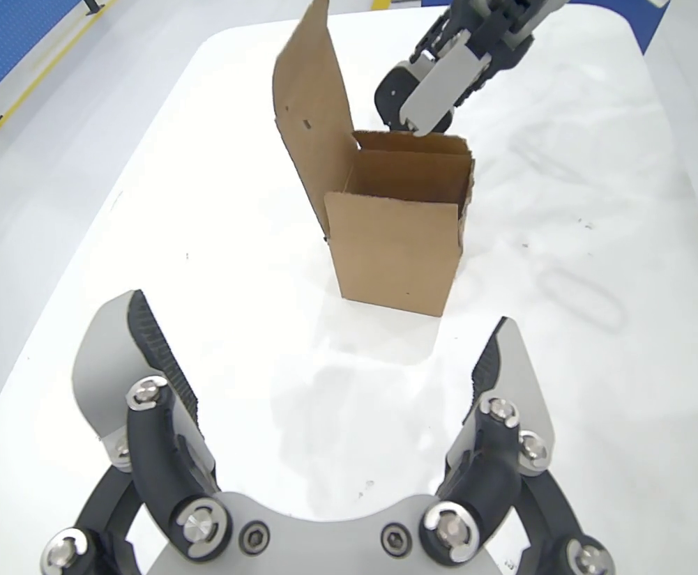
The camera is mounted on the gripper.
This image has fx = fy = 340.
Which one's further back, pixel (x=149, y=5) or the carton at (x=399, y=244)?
pixel (x=149, y=5)
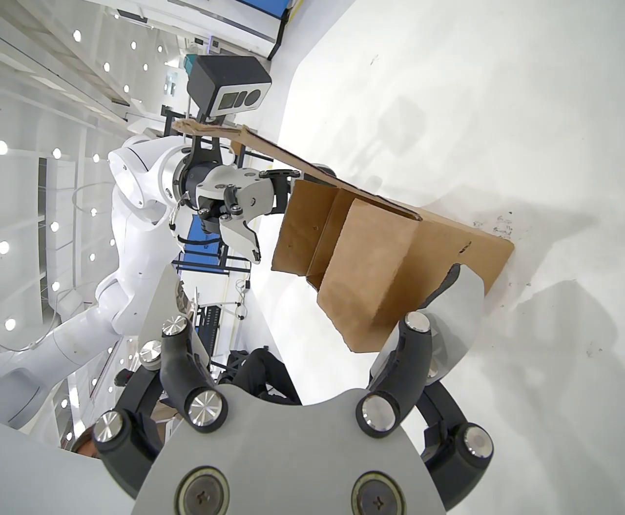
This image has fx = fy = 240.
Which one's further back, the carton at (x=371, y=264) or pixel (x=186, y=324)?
carton at (x=371, y=264)
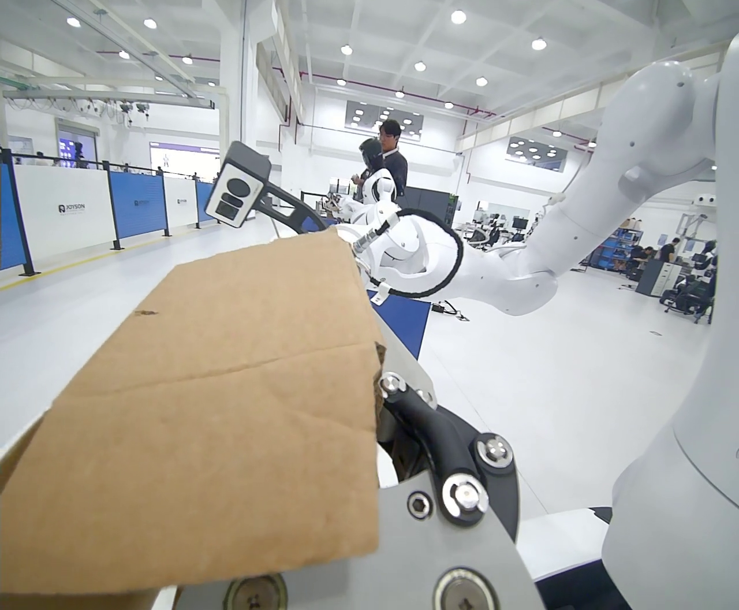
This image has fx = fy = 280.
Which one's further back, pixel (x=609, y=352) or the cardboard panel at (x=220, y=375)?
pixel (x=609, y=352)
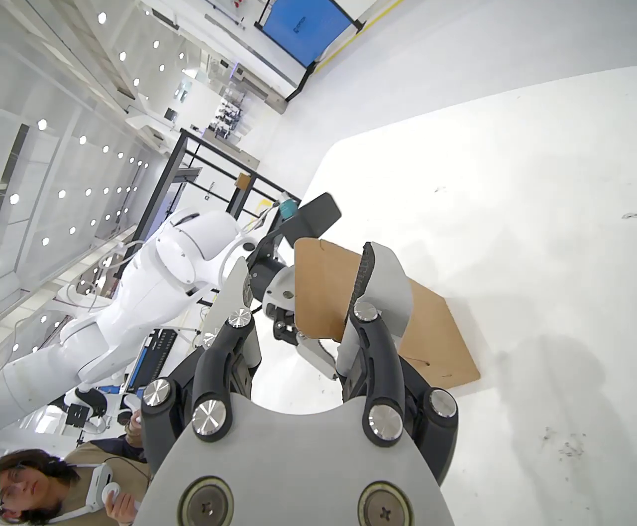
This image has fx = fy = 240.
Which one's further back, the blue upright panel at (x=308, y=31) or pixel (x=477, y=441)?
blue upright panel at (x=308, y=31)
